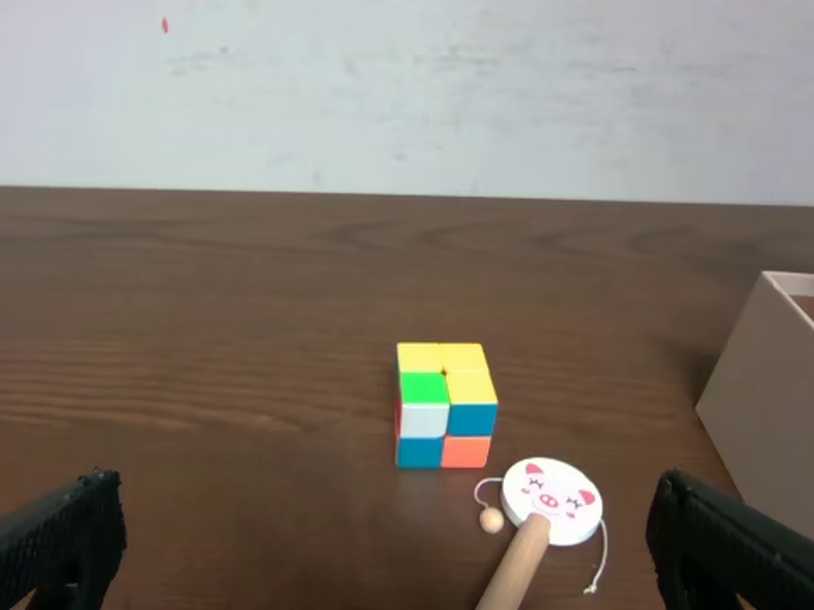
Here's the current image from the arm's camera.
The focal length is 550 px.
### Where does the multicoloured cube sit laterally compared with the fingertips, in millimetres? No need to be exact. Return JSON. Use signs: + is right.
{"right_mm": 35}

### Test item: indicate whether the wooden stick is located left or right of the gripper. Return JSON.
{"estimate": "right"}

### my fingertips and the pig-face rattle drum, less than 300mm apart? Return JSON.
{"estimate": true}

